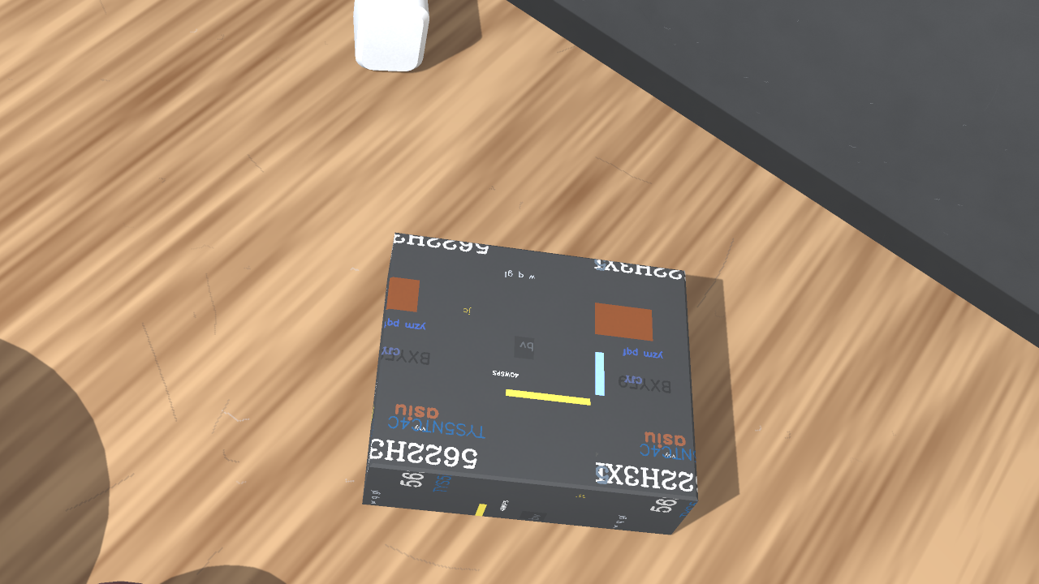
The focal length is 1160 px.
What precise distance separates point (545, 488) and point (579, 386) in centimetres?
3.2

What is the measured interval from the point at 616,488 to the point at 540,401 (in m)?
0.031

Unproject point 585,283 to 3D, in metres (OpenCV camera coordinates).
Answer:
(0.019, -0.003, 0.342)

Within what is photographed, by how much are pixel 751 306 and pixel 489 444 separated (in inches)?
4.64

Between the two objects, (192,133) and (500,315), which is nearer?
(500,315)

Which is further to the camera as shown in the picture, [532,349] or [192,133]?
[192,133]

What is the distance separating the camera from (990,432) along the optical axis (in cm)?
37.3

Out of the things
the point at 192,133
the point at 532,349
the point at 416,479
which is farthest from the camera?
the point at 192,133

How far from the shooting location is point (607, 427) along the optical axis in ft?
1.041

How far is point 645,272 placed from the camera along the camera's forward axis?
1.141ft

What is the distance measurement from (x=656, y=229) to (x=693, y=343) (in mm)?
44

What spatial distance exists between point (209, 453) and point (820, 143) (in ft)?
1.972

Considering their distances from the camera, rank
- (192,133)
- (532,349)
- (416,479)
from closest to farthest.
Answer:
1. (416,479)
2. (532,349)
3. (192,133)

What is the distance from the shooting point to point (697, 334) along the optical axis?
1.221 feet

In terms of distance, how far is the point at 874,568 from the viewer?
1.113 feet

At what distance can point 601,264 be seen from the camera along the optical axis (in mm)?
346

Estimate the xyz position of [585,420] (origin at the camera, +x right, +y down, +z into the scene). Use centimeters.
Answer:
(1.8, 3.5, 31.7)

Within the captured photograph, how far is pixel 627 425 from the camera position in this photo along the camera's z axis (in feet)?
1.046

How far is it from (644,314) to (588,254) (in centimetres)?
4.8

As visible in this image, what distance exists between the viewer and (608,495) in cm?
31.0

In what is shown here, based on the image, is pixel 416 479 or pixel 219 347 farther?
pixel 219 347

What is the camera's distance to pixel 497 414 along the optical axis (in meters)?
0.313

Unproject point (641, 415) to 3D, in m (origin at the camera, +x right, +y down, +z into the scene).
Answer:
(0.034, 0.034, 0.321)
